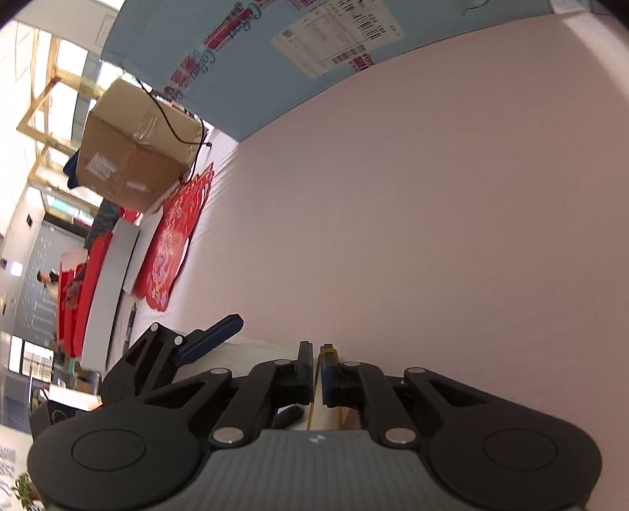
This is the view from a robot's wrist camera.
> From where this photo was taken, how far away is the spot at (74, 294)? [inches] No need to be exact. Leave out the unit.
25
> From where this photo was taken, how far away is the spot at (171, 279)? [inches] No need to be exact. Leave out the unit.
16
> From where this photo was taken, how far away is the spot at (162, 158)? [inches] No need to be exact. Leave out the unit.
22
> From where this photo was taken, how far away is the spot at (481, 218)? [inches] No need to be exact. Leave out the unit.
6
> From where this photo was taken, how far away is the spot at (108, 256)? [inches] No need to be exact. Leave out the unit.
25
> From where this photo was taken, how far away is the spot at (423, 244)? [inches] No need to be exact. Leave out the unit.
7
